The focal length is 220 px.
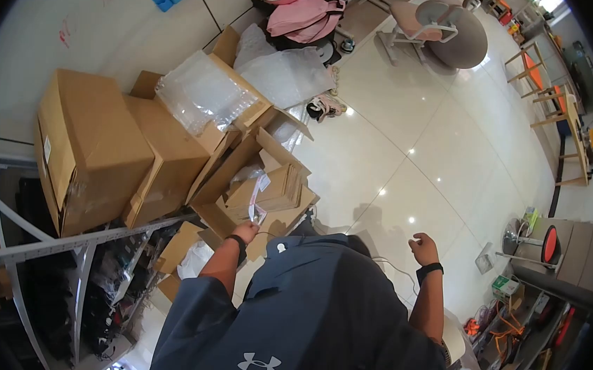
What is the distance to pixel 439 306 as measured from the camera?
37.1 cm

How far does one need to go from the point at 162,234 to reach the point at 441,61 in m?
2.435

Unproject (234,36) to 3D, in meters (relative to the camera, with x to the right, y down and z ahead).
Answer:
(-0.343, -0.849, 0.985)

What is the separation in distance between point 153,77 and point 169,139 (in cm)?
37.6

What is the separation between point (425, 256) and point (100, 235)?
1.223 metres

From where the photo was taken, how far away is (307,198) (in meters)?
1.150

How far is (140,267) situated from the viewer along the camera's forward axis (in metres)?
1.161

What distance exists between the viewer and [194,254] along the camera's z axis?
4.138ft

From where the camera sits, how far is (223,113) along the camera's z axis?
0.846m

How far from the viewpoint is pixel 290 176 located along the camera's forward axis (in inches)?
41.25

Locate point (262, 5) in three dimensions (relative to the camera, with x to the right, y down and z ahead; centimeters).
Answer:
(-18.9, -104.9, 92.6)

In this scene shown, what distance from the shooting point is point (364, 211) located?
4.431ft

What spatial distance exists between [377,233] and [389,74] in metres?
1.145

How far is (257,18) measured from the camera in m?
0.984

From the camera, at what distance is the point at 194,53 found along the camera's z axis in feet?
2.635

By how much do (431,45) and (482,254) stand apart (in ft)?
5.766

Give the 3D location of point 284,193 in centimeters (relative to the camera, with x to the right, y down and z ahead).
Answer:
(-5.4, 4.0, 100.0)

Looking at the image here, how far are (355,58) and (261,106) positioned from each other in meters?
0.906
